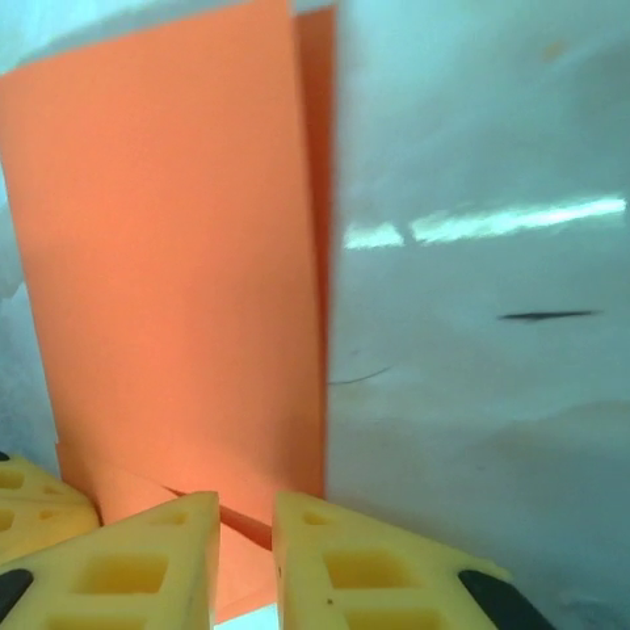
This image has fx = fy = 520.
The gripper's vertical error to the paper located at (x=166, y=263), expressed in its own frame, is 36 mm up.
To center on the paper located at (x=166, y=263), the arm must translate left.
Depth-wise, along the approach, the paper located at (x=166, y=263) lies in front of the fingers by 34 mm.
